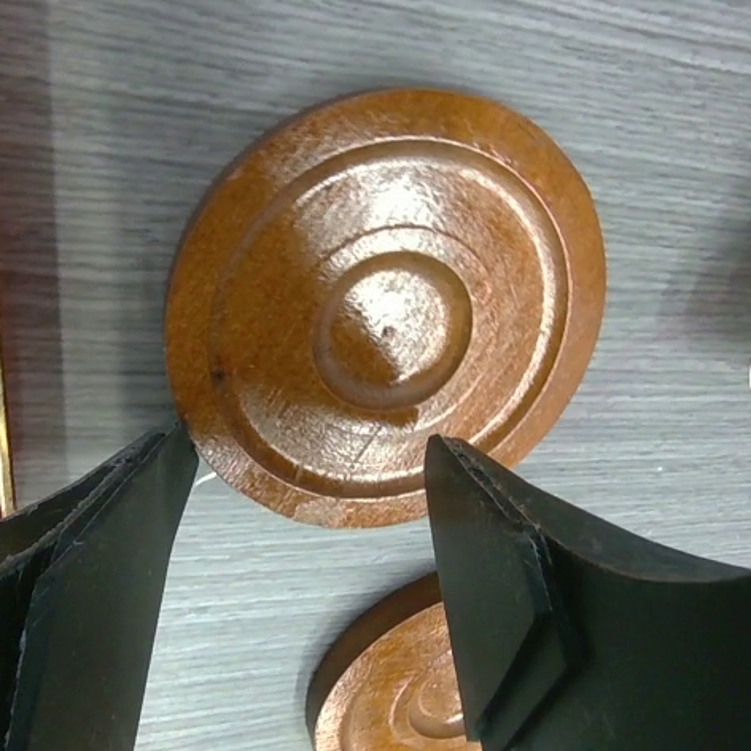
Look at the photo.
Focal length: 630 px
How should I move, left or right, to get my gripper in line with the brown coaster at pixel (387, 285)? right
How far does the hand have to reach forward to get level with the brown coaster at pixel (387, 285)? ~0.023 metres
